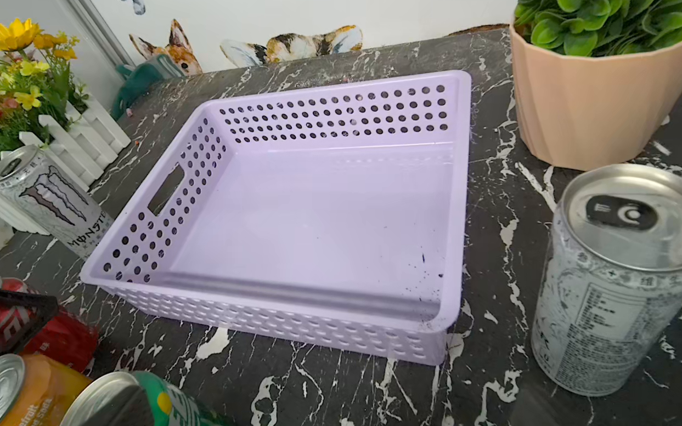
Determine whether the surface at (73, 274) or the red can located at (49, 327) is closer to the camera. The nearer to the camera, of the surface at (73, 274) and the red can located at (49, 327), is the red can located at (49, 327).
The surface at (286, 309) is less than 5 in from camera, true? nope
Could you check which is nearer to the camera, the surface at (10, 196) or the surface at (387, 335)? Between the surface at (10, 196) and the surface at (387, 335), the one closer to the camera is the surface at (387, 335).
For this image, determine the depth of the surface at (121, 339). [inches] In this image, the depth of the surface at (121, 339) is roughly 15.6 in.
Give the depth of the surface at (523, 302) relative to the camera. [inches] The camera is separated from the surface at (523, 302) by 11.8 in.
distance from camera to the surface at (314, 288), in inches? The range from the camera to the surface at (314, 288) is 14.2 in.
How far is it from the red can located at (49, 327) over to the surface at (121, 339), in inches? The straight-line distance between the red can located at (49, 327) and the surface at (121, 339) is 2.7 in.
